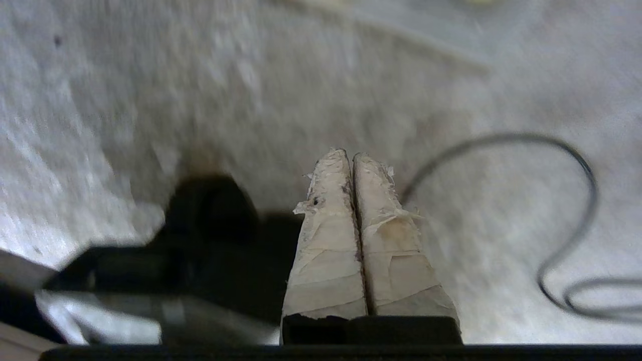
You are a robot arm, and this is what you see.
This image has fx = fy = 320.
* **range to the spot at pixel (x=289, y=226):** 50.9 cm
* **distance from camera to the spot at pixel (x=209, y=120):** 46.9 cm
* **the spot at pixel (x=196, y=66) depth value:** 42.1 cm
* **camera-nearest of the spot at pixel (x=24, y=209) and the spot at pixel (x=140, y=199):** The spot at pixel (x=140, y=199)
* **the spot at pixel (x=627, y=131)/the spot at pixel (x=490, y=328) closer to camera:** The spot at pixel (x=627, y=131)
